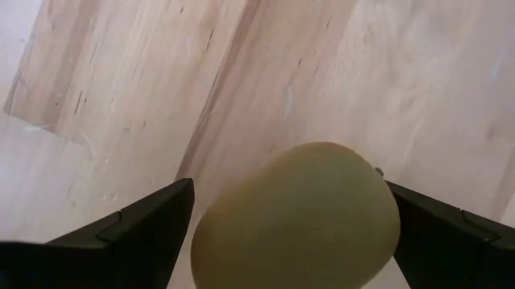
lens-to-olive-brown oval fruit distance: 8 centimetres
